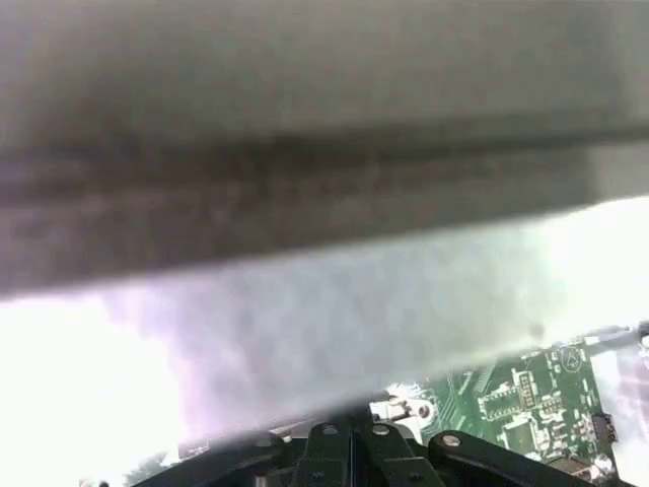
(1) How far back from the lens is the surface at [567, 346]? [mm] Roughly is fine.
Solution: 200
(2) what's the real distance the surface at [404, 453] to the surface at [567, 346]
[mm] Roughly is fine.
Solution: 146
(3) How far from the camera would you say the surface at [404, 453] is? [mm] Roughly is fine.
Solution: 97
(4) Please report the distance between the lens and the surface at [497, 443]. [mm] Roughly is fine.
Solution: 183
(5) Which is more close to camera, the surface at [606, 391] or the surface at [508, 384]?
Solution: surface at [508, 384]
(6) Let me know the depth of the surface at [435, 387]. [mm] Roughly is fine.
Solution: 179
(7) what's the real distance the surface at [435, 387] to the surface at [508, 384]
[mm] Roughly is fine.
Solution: 39
